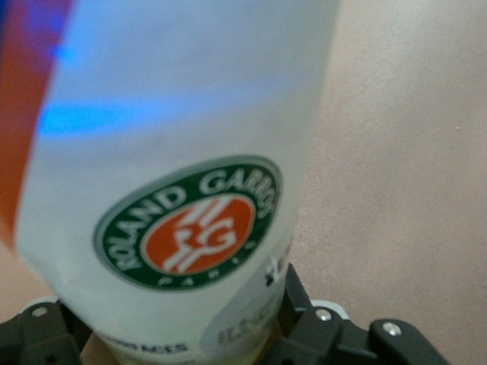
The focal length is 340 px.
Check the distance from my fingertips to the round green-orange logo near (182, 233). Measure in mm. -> 106 millimeters in a straight line.
